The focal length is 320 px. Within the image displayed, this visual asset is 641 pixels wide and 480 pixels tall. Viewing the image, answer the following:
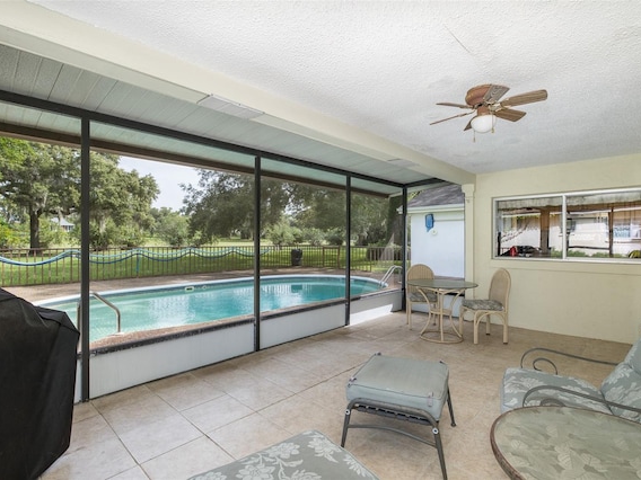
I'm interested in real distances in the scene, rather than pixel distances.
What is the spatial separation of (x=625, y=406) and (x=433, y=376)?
1022mm

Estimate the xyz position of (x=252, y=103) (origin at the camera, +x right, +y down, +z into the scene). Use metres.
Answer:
(-0.55, -1.11, 2.56)

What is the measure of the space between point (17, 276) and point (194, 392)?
203cm

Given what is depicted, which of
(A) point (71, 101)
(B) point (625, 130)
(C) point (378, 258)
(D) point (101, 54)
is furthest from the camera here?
(C) point (378, 258)

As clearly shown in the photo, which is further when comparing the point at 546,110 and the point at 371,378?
the point at 546,110

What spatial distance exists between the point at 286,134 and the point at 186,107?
1103 millimetres

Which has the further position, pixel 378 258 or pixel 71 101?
pixel 378 258

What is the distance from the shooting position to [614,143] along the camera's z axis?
155 inches

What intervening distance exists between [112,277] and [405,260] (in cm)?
522

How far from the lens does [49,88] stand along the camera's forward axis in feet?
8.21

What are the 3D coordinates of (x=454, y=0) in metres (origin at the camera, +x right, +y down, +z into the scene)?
(0.67, -1.20, 1.58)

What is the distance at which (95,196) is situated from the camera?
3.40m

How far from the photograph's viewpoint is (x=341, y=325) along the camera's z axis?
535 centimetres

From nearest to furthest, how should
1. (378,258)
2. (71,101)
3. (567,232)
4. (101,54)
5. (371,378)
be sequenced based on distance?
(101,54), (371,378), (71,101), (567,232), (378,258)

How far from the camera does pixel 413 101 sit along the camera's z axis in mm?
2775

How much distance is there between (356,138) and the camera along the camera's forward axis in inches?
136

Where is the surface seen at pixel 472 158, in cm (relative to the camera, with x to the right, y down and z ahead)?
(225, -121, 466)

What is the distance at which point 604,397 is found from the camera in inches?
83.0

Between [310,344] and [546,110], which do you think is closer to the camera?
[546,110]

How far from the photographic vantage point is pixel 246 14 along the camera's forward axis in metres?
1.68

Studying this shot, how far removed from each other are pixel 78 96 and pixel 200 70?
48.9 inches

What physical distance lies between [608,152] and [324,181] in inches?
164

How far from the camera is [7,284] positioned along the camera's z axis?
2925 millimetres
